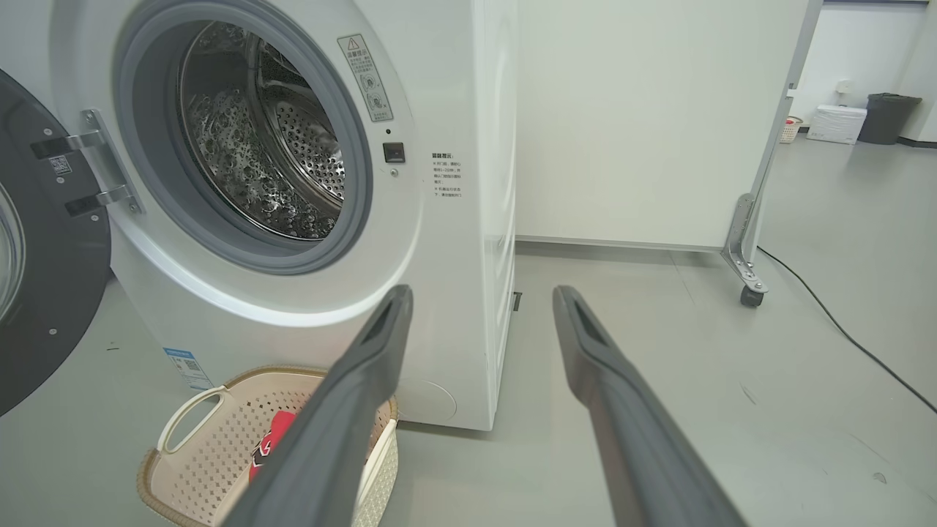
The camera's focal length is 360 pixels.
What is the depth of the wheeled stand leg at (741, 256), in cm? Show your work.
True size ≈ 24.7 cm
Endpoints: (735, 209), (749, 306)
Apparent size = √((749 − 735)² + (306 − 209)²) = 98 px
Depth = focal length × true size / apparent size = 360 × 24.7 / 98 = 90.7 cm
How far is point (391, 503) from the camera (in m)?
0.503
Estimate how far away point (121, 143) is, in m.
0.415
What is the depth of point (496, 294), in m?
0.512
